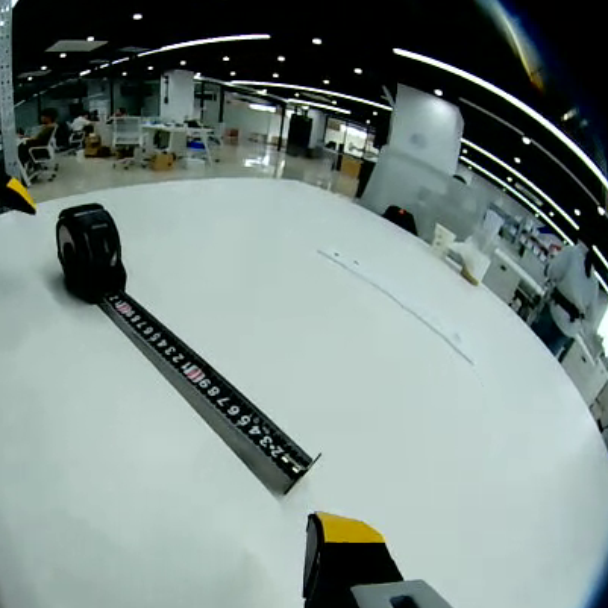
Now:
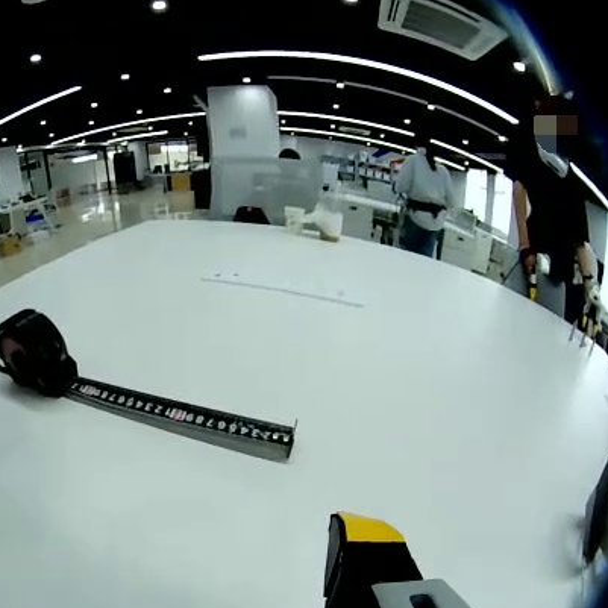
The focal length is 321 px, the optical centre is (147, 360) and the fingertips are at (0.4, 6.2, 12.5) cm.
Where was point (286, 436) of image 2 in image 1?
[299, 466]
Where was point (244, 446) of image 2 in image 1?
[245, 451]
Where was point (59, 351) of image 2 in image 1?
[109, 255]
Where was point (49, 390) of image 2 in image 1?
[83, 293]
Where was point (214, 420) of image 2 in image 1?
[229, 401]
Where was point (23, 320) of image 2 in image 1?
[83, 212]
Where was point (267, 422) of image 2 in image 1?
[287, 436]
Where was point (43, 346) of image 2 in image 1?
[91, 245]
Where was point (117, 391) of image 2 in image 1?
[149, 321]
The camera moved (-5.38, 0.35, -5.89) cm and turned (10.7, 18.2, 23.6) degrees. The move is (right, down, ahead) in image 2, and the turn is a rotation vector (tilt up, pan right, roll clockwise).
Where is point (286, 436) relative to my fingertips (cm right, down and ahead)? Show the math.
Match in image 1: (299, 466)
Lens distortion: large, but it has little effect on this depth
With the camera's turn undone = (299, 466) rotated by (-10.7, -18.2, -23.6) degrees = (234, 471)
Disparity in x = 234 - 286 = -52 px
Pixels from centre = 234 - 147 = 87 px
Depth = (focal length * move right - pixels from centre * move ahead) / disparity = (321 * (-5.38) - 87 * (-5.89)) / (-52) = (-1726.98 - (-512.43)) / (-52) = -1214.55 / (-52) = 23.4 cm
Right of the camera ~ 11.1 cm
Down from the camera ~ 6.1 cm
From the fingertips = (right, down, depth) - fingertips = (11.1, 6.1, 23.4) - (0.4, 6.2, 12.5) = (10.7, -0.1, 10.9) cm
Would closing now pinch that exact spot? no
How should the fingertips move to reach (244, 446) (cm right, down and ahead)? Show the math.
Match in image 1: (245, 451)
Lens distortion: small
With the camera's turn undone = (245, 451) rotated by (-10.7, -18.2, -23.6) degrees = (185, 483)
Disparity in x = 185 - 244 = -59 px
Pixels from centre = 185 - 147 = 38 px
Depth = (focal length * move right - pixels from centre * move ahead) / disparity = (321 * (-5.38) - 38 * (-5.89)) / (-59) = (-1726.98 - (-223.82)) / (-59) = -1503.16 / (-59) = 25.5 cm
Right of the camera ~ 8.2 cm
Down from the camera ~ 7.3 cm
From the fingertips = (right, down, depth) - fingertips = (8.2, 7.3, 25.5) - (0.4, 6.2, 12.5) = (7.8, 1.1, 13.0) cm
Would closing now pinch that exact spot? no
